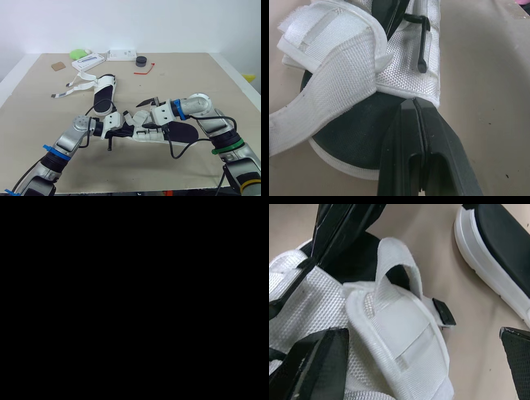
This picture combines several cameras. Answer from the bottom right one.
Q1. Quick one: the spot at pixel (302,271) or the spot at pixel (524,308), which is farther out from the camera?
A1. The spot at pixel (524,308)

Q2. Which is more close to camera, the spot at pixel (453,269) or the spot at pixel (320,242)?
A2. The spot at pixel (320,242)

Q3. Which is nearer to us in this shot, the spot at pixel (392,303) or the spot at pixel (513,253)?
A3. The spot at pixel (392,303)

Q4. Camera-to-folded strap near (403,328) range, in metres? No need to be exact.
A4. 0.11 m

